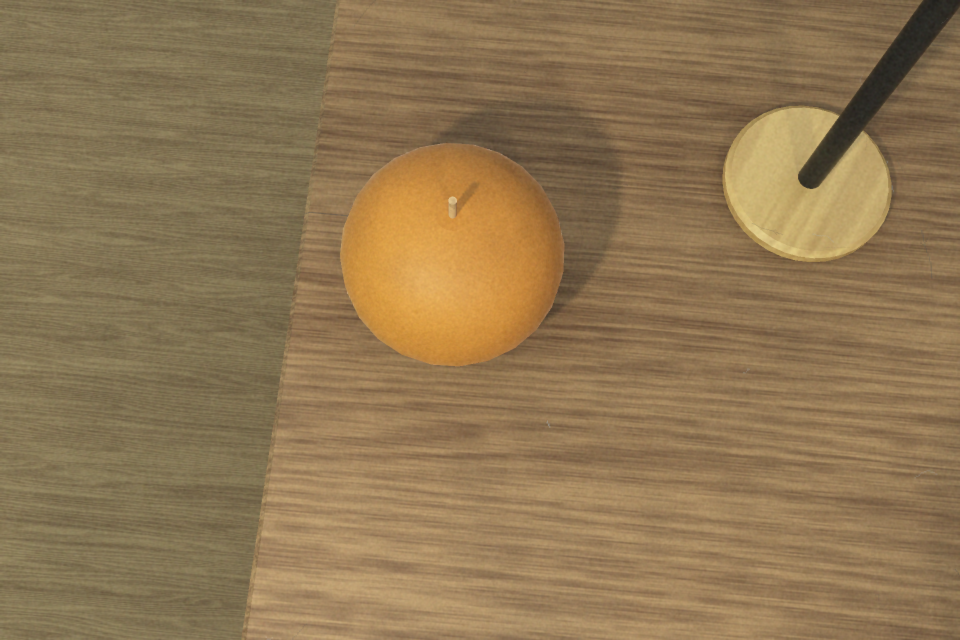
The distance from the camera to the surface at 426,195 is 317 millimeters.
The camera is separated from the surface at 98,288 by 1060 millimeters.
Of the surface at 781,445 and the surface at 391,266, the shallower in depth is the surface at 391,266.
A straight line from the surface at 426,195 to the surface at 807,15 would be 197 millimeters long.
